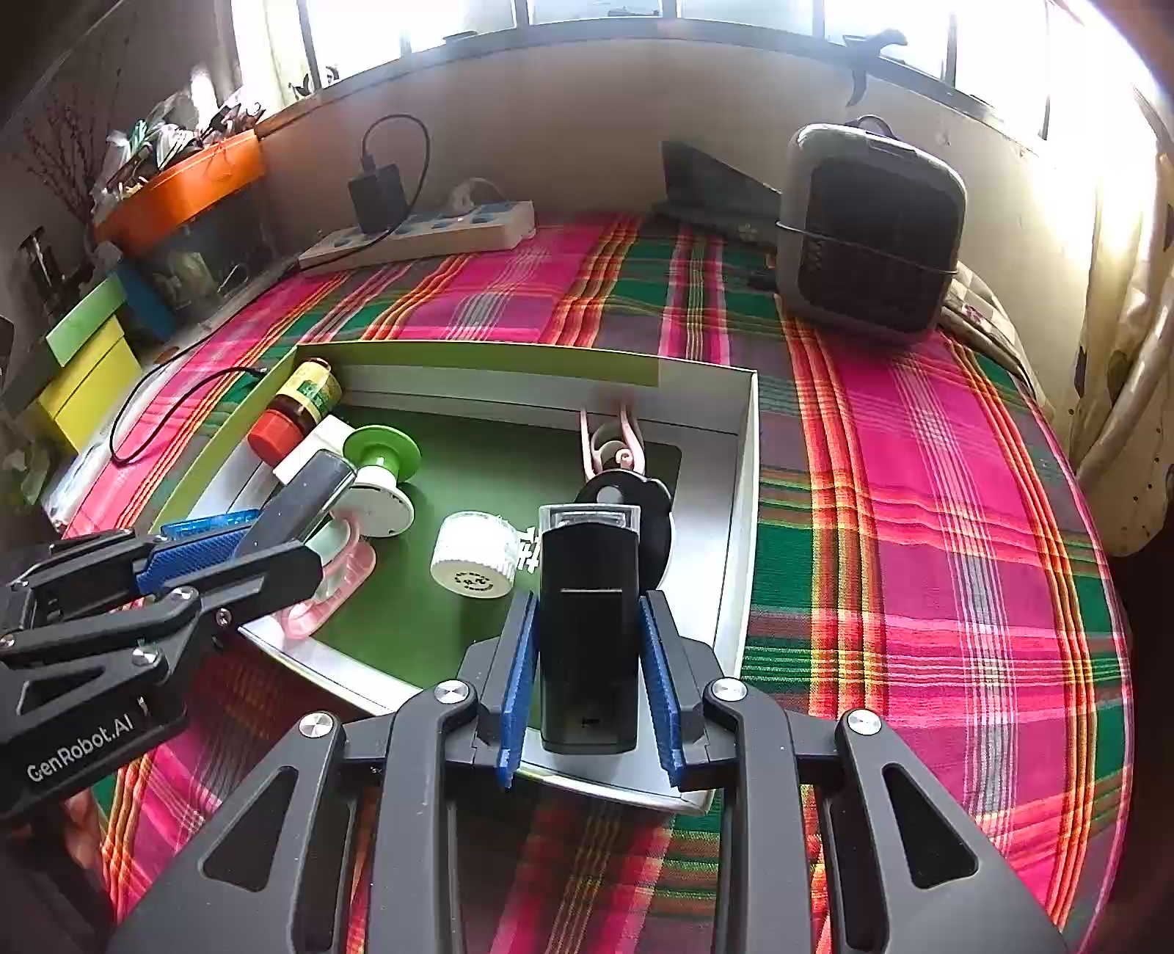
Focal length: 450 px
Q1. To pick up the black clip-like block at x=587, y=616, how wide is it across? Use cm. Leave out the unit.
A1. 2.4

Q2. Please report the distance between the lens and the grey heater at x=869, y=227. Use cm. Leave out the unit.
A2. 18.6

Q3. Looking at this photo, what's the depth of the black clip-like block at x=587, y=616? Use cm. Leave out the unit.
A3. 10.6

